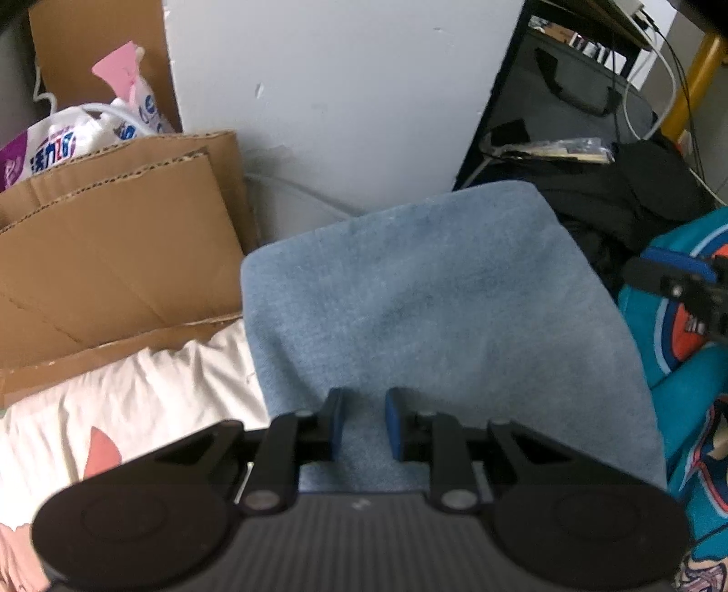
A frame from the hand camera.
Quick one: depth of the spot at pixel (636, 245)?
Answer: 31.2 cm.
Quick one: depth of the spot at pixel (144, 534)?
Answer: 3.7 cm.
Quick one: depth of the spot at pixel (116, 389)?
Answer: 23.7 cm.
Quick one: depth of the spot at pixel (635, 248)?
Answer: 31.1 cm.
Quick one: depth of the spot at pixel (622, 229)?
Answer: 31.6 cm.
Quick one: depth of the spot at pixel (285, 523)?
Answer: 4.8 cm.
